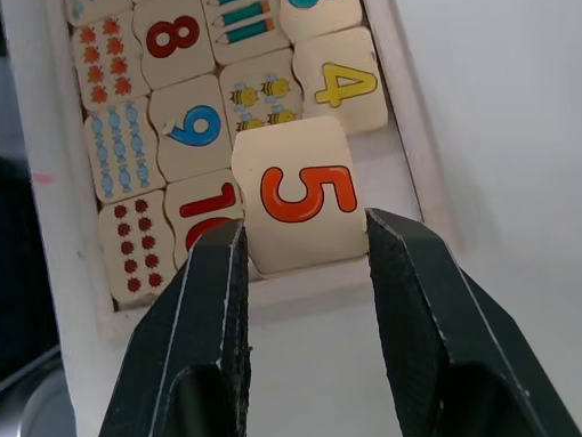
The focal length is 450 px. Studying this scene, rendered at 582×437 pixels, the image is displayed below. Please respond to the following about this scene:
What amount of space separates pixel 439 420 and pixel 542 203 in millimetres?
99

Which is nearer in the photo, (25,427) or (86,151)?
(86,151)

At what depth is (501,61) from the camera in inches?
5.63

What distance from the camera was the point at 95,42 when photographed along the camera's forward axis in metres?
0.163

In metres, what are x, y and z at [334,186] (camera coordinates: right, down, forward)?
(0.009, -0.007, 0.099)

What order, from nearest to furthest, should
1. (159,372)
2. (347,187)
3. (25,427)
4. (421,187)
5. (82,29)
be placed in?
(159,372) < (347,187) < (421,187) < (82,29) < (25,427)

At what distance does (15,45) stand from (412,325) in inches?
7.55

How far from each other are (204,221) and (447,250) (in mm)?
95

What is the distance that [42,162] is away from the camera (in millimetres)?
170

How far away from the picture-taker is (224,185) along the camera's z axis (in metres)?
0.153

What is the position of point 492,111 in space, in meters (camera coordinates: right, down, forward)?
(0.064, -0.034, 0.143)

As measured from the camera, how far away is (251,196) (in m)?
0.100

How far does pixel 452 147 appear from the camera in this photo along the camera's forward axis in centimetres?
14.4

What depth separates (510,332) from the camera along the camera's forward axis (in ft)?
0.210

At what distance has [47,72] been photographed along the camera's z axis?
17.0 cm

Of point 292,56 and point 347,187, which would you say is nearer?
point 347,187

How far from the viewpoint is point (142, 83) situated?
0.159 meters

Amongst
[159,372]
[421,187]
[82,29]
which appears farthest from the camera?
[82,29]

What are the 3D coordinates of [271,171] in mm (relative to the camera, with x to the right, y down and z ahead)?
(-5, -11, 100)

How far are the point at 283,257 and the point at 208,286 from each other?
1.25 inches

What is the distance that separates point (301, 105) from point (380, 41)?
3.4 centimetres

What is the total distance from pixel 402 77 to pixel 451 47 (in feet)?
0.059

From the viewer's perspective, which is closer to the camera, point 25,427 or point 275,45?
point 275,45
